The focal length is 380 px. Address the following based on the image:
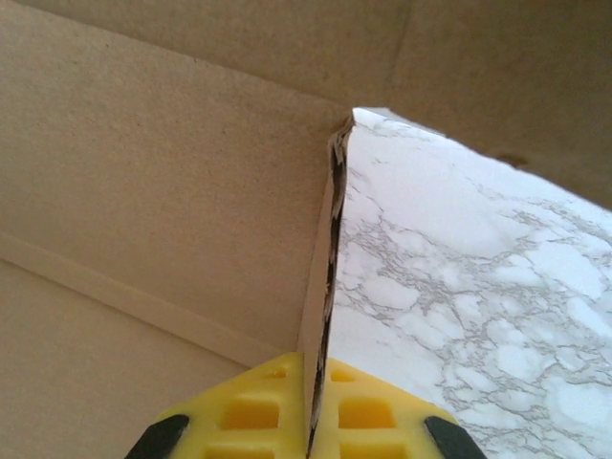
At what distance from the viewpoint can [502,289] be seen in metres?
0.280

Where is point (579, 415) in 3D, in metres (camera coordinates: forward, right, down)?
(0.233, 0.171, 0.114)

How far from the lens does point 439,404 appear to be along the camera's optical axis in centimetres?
22.9

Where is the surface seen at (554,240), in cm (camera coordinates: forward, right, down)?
(31.0, 20.6, 0.7)

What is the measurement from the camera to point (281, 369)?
8.3cm

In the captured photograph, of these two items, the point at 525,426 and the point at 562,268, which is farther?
the point at 562,268

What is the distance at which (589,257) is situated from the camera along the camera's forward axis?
0.304 metres

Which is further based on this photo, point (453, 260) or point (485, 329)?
point (453, 260)

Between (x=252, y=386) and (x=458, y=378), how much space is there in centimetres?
20.8

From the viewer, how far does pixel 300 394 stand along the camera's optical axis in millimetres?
72

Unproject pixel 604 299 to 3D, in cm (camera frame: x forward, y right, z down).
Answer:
(28.2, 22.7, 5.1)

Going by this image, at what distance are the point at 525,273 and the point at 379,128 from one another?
7.27 inches

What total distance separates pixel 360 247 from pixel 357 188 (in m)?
0.059

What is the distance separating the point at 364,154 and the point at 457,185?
0.287 ft

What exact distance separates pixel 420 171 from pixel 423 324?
0.147m

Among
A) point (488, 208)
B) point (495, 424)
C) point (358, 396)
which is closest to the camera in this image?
point (358, 396)

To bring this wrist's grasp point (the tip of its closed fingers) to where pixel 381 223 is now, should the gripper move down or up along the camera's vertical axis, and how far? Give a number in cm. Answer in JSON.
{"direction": "up", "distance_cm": 4.4}

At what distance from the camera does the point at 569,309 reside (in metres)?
0.275

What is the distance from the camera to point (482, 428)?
0.735 feet

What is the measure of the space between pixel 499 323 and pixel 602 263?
0.385 feet

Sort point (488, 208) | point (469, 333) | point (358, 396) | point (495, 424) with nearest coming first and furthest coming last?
point (358, 396) < point (495, 424) < point (469, 333) < point (488, 208)

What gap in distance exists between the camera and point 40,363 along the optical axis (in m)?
0.227

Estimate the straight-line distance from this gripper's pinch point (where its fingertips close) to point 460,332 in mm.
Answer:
198

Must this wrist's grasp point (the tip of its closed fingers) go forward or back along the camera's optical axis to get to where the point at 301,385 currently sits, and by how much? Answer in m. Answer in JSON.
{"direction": "back", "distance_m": 0.018}

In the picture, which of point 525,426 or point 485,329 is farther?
point 485,329

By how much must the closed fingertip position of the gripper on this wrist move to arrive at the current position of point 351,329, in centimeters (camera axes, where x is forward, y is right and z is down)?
(15.9, 3.0, 2.9)

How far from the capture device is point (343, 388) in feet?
0.242
